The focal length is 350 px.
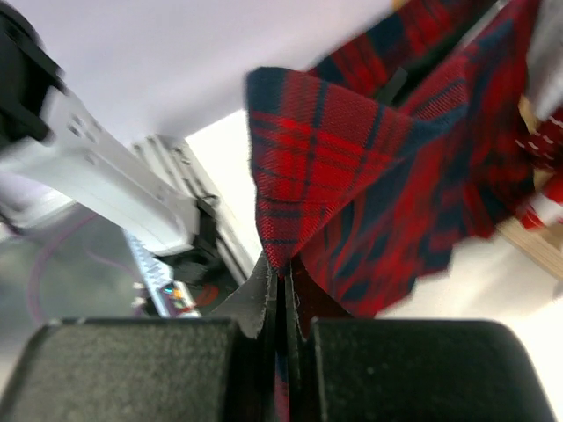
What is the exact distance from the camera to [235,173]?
0.621m

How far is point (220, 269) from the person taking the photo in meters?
0.522

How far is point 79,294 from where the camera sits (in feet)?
1.750

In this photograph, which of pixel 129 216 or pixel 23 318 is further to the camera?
pixel 23 318

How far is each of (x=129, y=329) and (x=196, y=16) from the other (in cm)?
62.8

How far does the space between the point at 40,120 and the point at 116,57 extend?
1.223ft

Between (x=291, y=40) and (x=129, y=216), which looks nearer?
(x=129, y=216)

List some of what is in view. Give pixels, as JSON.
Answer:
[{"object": "skirt", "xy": [334, 149]}]

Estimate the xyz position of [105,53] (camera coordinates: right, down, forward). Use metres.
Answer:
(-0.274, -0.246, 0.519)

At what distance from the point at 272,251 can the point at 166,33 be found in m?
0.556

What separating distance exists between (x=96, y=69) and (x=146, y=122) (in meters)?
0.133

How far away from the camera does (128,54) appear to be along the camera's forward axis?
539mm

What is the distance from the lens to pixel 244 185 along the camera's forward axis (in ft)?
1.990

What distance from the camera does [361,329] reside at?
0.111ft

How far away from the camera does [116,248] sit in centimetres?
56.8

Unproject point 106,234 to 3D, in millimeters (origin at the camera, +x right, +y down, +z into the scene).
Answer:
(-303, 33, 582)

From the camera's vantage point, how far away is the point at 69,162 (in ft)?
0.841

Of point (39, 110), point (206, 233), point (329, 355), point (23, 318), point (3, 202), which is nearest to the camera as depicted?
point (329, 355)
